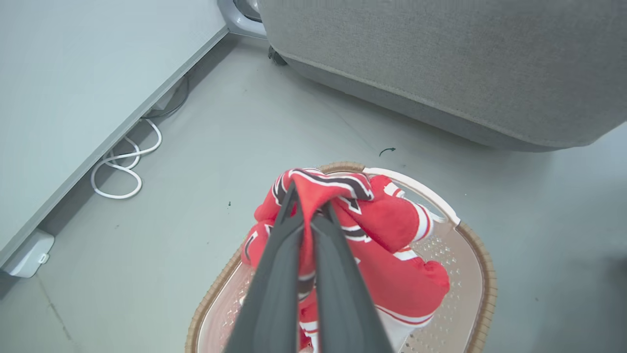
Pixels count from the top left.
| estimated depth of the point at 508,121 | 30.2 centimetres |
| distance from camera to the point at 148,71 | 51.0 centimetres |
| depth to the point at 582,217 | 36.3 centimetres |
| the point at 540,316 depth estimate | 31.7 centimetres |
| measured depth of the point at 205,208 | 47.2 centimetres |
